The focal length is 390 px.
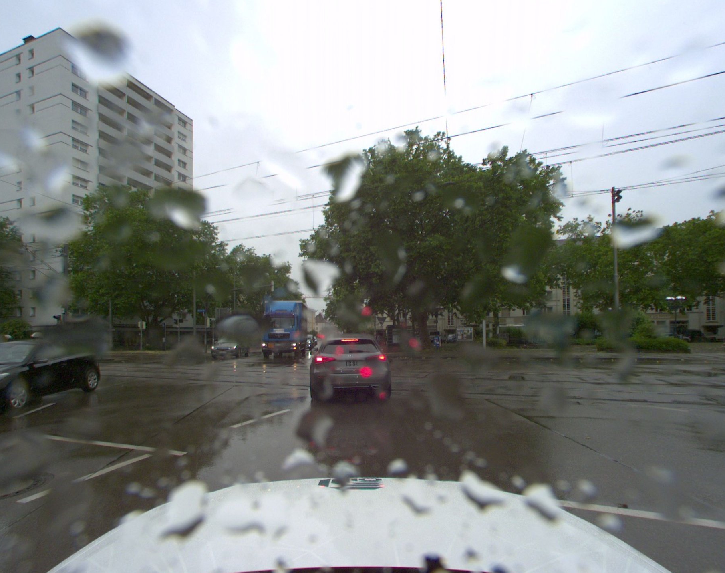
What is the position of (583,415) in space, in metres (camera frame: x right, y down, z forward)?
(3.67, 2.14, 6.47)

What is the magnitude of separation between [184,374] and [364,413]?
8.69 metres

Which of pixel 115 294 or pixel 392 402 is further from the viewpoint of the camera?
pixel 115 294

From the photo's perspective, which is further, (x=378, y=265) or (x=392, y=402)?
(x=378, y=265)

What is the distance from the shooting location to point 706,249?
50190 mm

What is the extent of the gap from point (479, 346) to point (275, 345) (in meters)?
19.5

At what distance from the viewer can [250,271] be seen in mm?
70182

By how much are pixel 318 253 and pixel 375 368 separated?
25.1m

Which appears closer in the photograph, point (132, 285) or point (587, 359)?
point (587, 359)

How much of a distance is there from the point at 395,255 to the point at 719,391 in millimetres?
21820

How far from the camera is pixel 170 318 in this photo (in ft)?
217

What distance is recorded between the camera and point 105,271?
143 ft

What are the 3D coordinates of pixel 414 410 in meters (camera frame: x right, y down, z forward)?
(0.97, 2.33, 7.23)

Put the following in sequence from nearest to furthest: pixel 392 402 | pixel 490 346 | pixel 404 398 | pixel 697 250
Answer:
pixel 392 402, pixel 404 398, pixel 490 346, pixel 697 250

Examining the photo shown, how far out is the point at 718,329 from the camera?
68.8 m

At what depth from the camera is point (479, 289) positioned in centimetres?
4262

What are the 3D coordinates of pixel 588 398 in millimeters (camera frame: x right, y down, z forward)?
(4700, 2324, 8150)

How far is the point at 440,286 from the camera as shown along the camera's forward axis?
42406 millimetres

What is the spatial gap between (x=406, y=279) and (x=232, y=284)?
2758 centimetres

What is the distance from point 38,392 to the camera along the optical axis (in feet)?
26.6

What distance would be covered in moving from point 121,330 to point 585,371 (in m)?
66.3

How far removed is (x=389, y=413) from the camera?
25.1 feet

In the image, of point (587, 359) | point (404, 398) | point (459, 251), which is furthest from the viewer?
point (459, 251)
